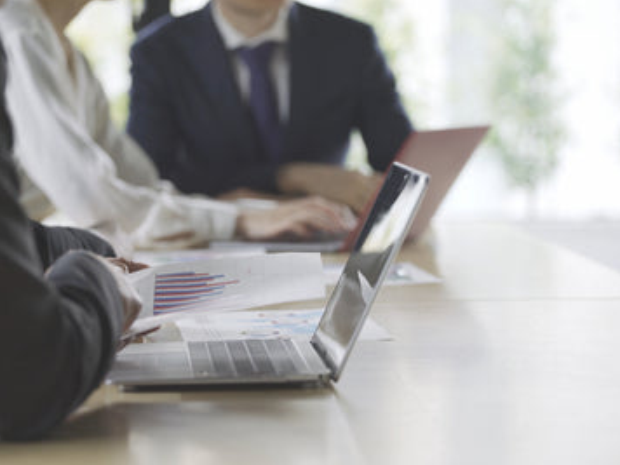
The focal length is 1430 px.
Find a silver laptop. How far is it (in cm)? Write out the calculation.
Location: (291, 352)
Edges: (128, 387), (427, 181)
Apparent size = √((427 − 128)² + (387 − 181)²) = 363 px
True size ≈ 36.4 cm
Depth = focal length × true size / apparent size = 1430 × 36.4 / 363 = 143.4 cm
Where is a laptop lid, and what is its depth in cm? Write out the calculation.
Location: (368, 265)
Edges: (324, 361), (411, 169)
Apparent size = √((411 − 324)² + (361 − 169)²) = 211 px
True size ≈ 21.0 cm
Depth = focal length × true size / apparent size = 1430 × 21.0 / 211 = 142.3 cm
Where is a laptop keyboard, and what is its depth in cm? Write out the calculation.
Location: (246, 357)
Edges: (190, 357), (303, 359)
Apparent size = √((303 − 190)² + (359 − 357)²) = 113 px
True size ≈ 11.5 cm
Depth = focal length × true size / apparent size = 1430 × 11.5 / 113 = 145.5 cm
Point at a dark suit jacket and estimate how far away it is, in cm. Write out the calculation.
Location: (222, 119)
Edges: (131, 108), (396, 94)
Apparent size = √((396 − 131)² + (108 − 94)²) = 265 px
True size ≈ 55.9 cm
Depth = focal length × true size / apparent size = 1430 × 55.9 / 265 = 301.6 cm
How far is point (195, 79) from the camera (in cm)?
299.6
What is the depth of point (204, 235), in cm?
234.9
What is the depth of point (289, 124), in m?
2.990
